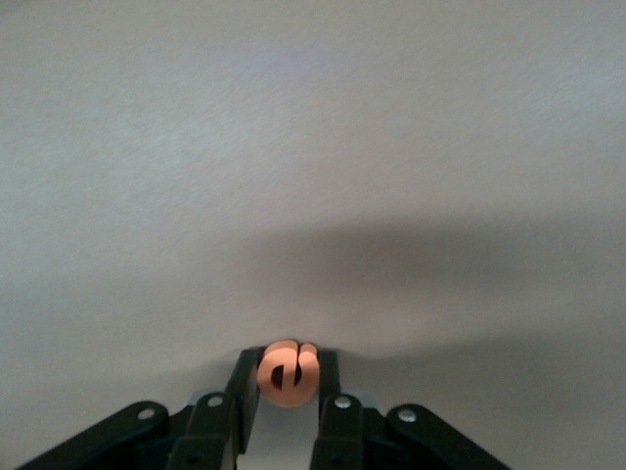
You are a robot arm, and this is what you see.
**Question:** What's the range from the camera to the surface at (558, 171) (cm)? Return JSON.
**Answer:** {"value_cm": 15.0}

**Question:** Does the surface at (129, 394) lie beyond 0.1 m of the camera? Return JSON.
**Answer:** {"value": true}

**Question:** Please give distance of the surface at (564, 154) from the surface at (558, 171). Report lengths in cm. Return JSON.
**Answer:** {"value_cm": 0.7}

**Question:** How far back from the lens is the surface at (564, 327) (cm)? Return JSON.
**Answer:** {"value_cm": 15.6}

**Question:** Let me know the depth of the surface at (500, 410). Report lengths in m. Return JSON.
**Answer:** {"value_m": 0.161}

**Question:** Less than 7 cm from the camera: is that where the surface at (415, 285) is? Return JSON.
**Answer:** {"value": false}

